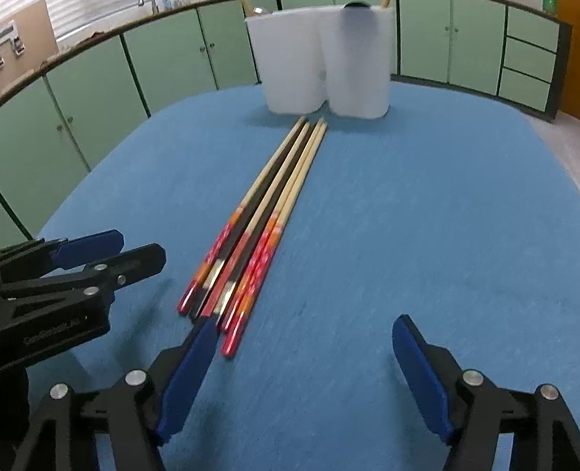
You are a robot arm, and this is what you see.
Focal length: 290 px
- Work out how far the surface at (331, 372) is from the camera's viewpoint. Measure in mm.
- Estimated at 127 millimeters.
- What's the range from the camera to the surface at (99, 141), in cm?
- Depth: 113.4 centimeters.
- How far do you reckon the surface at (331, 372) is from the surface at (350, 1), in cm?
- Around 223.0 centimeters.
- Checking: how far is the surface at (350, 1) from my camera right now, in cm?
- Maybe 150.4 centimeters.
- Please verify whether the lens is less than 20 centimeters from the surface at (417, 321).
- Yes
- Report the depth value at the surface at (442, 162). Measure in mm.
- Looks like 227 millimeters.
